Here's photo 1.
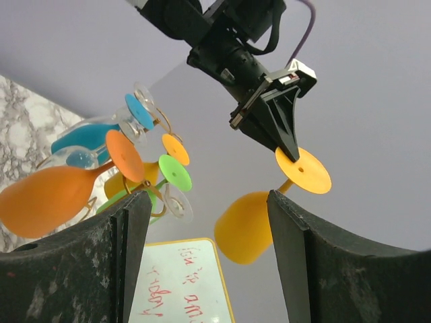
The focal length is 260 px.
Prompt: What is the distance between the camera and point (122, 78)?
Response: 0.938 m

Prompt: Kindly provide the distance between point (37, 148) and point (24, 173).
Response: 0.102 m

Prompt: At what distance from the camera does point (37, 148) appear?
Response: 0.675 m

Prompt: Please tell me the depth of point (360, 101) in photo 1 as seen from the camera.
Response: 0.688 m

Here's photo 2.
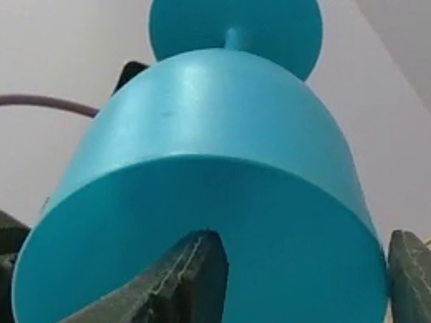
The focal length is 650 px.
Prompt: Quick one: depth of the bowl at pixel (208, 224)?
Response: 0.137 m

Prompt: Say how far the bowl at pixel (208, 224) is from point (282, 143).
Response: 0.024 m

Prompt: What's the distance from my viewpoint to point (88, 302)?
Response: 0.145 m

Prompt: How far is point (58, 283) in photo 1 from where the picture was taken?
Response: 0.065 m

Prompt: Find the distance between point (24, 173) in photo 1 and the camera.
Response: 0.597 m

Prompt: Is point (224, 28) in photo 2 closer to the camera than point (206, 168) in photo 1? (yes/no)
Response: yes

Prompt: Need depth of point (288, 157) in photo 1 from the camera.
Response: 0.301 m

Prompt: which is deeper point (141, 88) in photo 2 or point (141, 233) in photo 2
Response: point (141, 88) in photo 2

